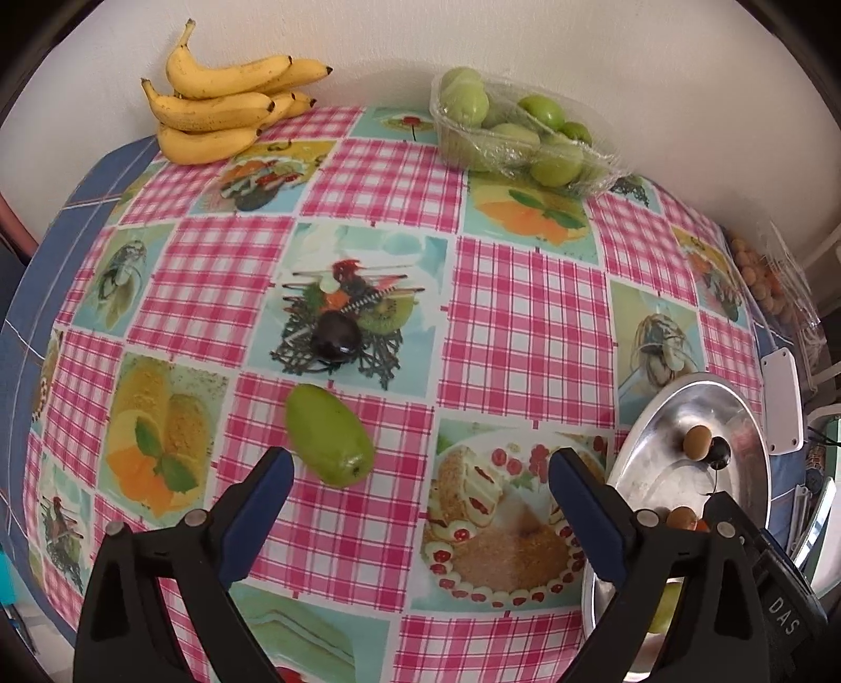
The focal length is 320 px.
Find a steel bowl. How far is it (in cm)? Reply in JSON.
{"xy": [652, 473], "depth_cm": 17.4}
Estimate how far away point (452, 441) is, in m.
0.177
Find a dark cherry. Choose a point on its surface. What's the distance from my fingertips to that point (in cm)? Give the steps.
Where the fingertips would meet: at (418, 445), depth ≈ 13.1 cm
Dark cherry: at (337, 338), depth ≈ 17.2 cm
Forward = object depth - fingertip depth = 17.2 - 13.1 = 4.1 cm
Right of the fingertips ≈ -4.4 cm
Down from the fingertips ≈ -4.7 cm
Distance = √(forward² + right² + down²) = √(4.1² + (-4.4)² + (-4.7)²) = 7.6 cm
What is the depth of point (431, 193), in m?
0.236
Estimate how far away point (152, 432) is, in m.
0.161
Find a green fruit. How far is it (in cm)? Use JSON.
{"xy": [328, 437], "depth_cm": 14.3}
